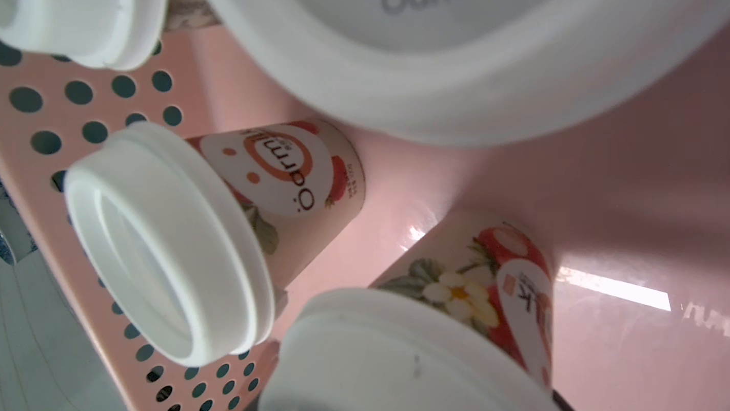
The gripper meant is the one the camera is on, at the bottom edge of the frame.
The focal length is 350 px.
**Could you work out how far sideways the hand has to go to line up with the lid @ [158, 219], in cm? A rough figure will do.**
My estimate is 6 cm left.

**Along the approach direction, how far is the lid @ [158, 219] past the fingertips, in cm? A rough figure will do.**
It's 1 cm.

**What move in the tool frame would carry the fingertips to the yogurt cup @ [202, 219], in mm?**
Shift 50 mm left, 48 mm up and 13 mm forward.

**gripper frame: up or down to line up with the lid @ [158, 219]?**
In the gripper's frame, pointing straight at the lid @ [158, 219] requires the gripper to move up.

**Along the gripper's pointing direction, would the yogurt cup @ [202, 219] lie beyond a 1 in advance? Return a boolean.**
false

